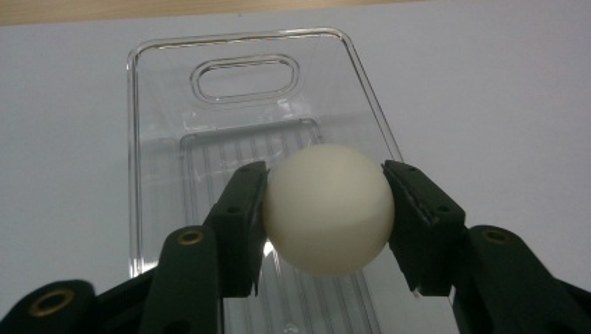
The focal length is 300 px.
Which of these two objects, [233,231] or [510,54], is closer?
[233,231]

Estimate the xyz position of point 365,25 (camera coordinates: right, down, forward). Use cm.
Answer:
(5.9, -11.9, 25.4)

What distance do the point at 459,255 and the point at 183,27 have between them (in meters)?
0.244

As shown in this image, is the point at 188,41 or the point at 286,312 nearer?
the point at 188,41

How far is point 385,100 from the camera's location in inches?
8.79

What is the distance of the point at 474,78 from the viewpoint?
240 millimetres

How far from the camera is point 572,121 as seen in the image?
0.760 ft

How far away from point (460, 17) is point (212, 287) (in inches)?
12.26

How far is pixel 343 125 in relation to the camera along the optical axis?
0.210 m

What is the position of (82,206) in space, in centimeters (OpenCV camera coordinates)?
(-12.2, 2.3, 17.2)

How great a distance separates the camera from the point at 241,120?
19.9 centimetres

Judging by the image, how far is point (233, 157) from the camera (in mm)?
192

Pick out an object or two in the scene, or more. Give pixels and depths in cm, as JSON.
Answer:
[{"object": "ball", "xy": [328, 209], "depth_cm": 8.3}, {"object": "bin", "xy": [167, 105], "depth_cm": 16.8}]

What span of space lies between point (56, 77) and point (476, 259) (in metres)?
0.260

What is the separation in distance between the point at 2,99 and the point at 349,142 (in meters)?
0.229

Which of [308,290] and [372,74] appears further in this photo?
[372,74]

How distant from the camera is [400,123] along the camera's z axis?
21.6cm

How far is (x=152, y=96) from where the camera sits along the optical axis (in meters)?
0.155
